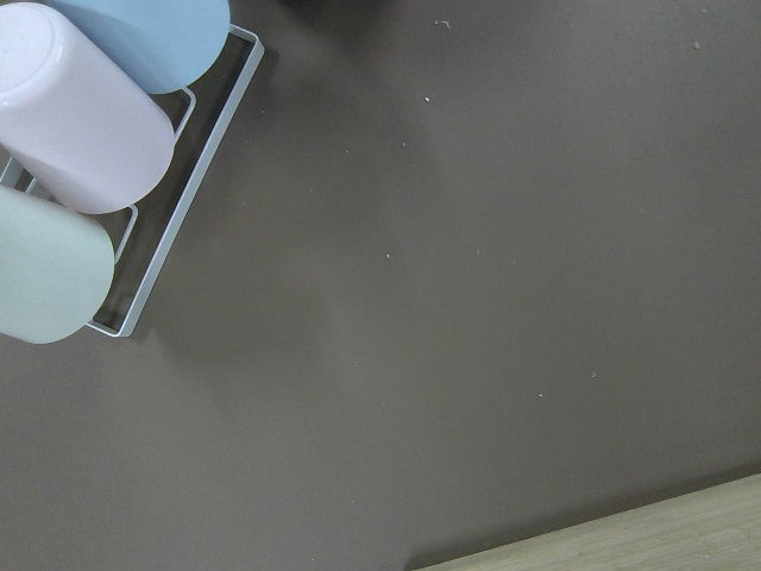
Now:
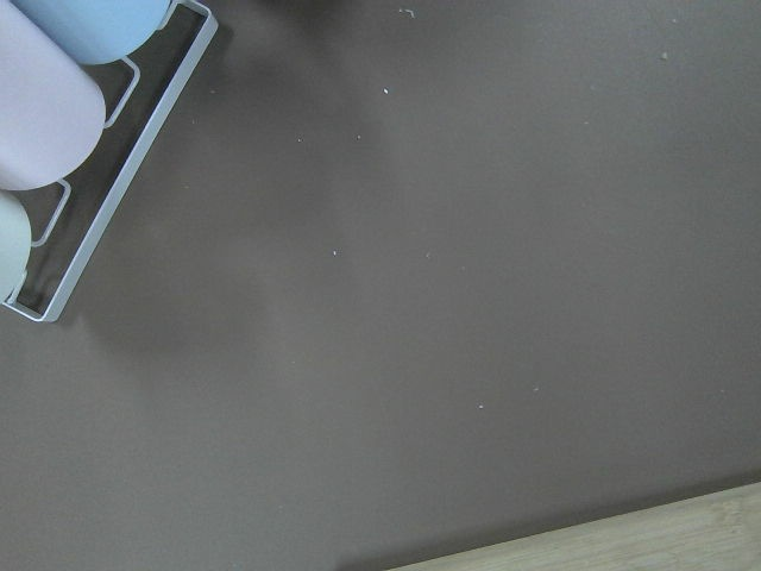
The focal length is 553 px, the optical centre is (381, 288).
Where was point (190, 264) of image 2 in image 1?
[252, 275]
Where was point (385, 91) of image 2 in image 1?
[427, 99]
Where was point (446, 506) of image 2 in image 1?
[512, 494]
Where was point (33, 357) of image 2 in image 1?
[111, 372]
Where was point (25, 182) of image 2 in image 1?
[107, 206]
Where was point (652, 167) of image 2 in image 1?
[692, 152]
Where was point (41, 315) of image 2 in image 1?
[116, 331]
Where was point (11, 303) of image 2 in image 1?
[89, 322]
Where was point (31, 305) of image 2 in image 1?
[106, 322]
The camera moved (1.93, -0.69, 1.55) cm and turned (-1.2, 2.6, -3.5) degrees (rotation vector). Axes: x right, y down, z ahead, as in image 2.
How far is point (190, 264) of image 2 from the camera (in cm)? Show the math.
Same point in image 1: (252, 275)
Lens distortion: small
With the camera's turn undone = (252, 275) rotated by (1.2, -2.6, 3.5) degrees = (227, 254)
Shift in x = 227 - 190 = 37 px
Pixels from centre = 227 - 381 = -154 px
Depth = (focal length × move right - pixels from centre × move ahead) / shift = (553 × 1.93 - (-154) × 1.55) / 37 = (1067.29 - (-238.7)) / 37 = 1305.99 / 37 = 35.3 cm
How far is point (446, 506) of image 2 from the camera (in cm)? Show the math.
Same point in image 1: (512, 494)
Lens distortion: small
With the camera's turn undone = (512, 494) rotated by (1.2, -2.6, 3.5) degrees = (473, 486)
Shift in x = 473 - 446 = 27 px
Pixels from centre = 473 - 381 = 92 px
Depth = (focal length × move right - pixels from centre × move ahead) / shift = (553 × 1.93 - 92 × 1.55) / 27 = (1067.29 - 142.6) / 27 = 924.69 / 27 = 34.2 cm
